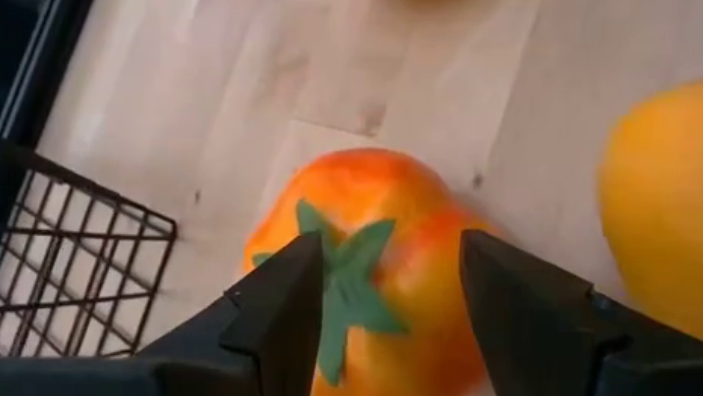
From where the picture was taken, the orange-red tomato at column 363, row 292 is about 12.0 cm away.
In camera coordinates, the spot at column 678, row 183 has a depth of 10.2 cm.
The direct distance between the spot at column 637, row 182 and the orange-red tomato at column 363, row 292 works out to 6.7 cm.
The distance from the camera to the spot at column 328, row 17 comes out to 22.3 cm.
